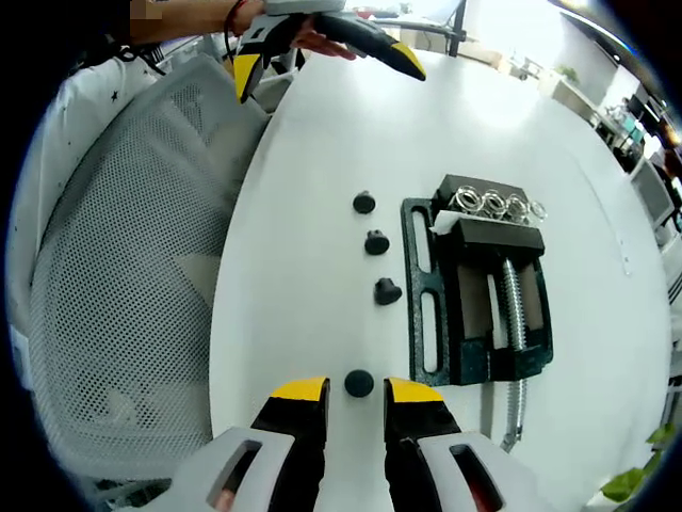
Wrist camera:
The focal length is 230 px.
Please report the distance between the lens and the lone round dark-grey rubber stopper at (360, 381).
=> 13.2 cm
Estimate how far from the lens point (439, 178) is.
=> 20.5 cm
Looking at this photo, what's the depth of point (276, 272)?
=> 17.3 cm
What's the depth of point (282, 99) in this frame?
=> 27.9 cm
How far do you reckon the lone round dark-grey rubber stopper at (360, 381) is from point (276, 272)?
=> 10.3 cm
